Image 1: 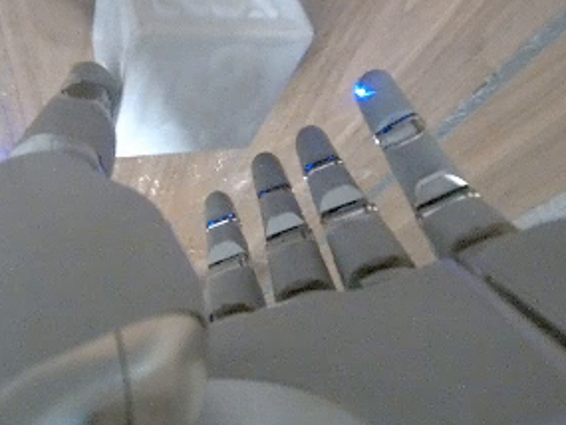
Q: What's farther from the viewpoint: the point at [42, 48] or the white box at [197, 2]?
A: Between the point at [42, 48] and the white box at [197, 2], the one lying at greater depth is the point at [42, 48].
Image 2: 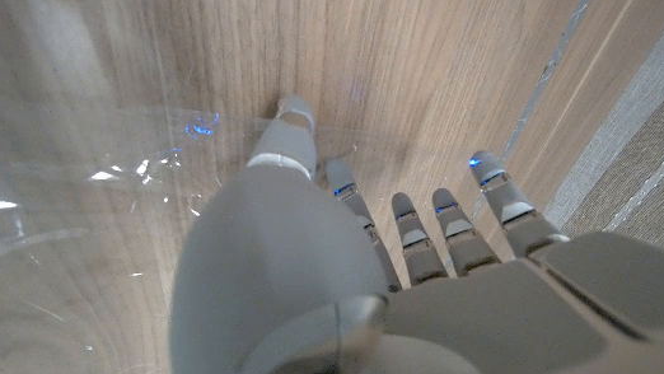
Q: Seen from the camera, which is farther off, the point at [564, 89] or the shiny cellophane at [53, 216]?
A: Between the point at [564, 89] and the shiny cellophane at [53, 216], the object deeper in the scene is the point at [564, 89].
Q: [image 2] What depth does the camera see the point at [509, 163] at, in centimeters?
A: Seen from the camera, the point at [509, 163] lies at a depth of 34 cm.
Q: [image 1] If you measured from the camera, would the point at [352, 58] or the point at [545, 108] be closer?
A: Comparing the point at [352, 58] and the point at [545, 108], the smaller distance from the camera belongs to the point at [352, 58].
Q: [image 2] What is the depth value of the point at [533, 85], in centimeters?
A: The depth of the point at [533, 85] is 28 cm.
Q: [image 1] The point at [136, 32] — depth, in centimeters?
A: Seen from the camera, the point at [136, 32] lies at a depth of 10 cm.
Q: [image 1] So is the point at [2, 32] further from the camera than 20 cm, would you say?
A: no
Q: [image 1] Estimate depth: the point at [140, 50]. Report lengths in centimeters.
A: In camera coordinates, the point at [140, 50] has a depth of 10 cm.
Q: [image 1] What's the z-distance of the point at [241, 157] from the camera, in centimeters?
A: Looking through the camera, the point at [241, 157] is about 28 cm away.
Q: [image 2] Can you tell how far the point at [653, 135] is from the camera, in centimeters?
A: The distance between the lens and the point at [653, 135] is 38 cm.
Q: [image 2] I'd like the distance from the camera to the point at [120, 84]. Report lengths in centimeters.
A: The camera sees the point at [120, 84] at a depth of 12 cm.
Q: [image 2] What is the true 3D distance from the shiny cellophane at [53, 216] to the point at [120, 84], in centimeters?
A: In the real scene, the shiny cellophane at [53, 216] and the point at [120, 84] are separated by 6 cm, point to point.
